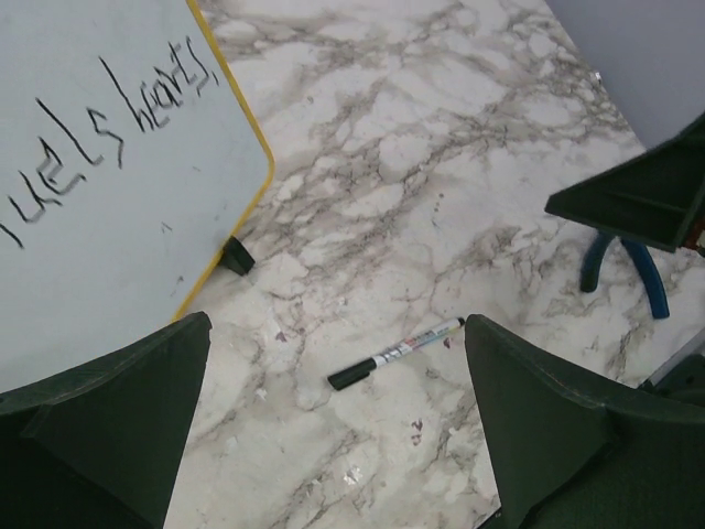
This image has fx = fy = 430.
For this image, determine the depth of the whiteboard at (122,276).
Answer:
about 25.9 centimetres
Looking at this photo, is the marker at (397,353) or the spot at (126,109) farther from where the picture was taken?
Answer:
the marker at (397,353)
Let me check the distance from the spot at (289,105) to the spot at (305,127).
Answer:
about 2.8 centimetres
